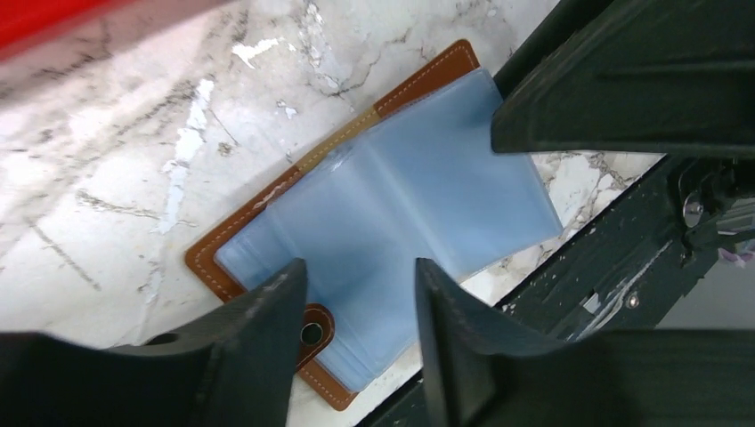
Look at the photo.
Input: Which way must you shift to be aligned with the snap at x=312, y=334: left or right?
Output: Hmm, left.
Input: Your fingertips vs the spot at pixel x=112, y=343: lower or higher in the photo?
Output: In the photo, the fingertips appear higher than the spot at pixel x=112, y=343.
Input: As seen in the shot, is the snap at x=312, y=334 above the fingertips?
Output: No.
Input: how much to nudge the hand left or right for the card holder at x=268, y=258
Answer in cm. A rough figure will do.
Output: Something like 4 cm to the left.
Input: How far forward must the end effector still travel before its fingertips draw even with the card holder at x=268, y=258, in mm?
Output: Something like 5 mm.
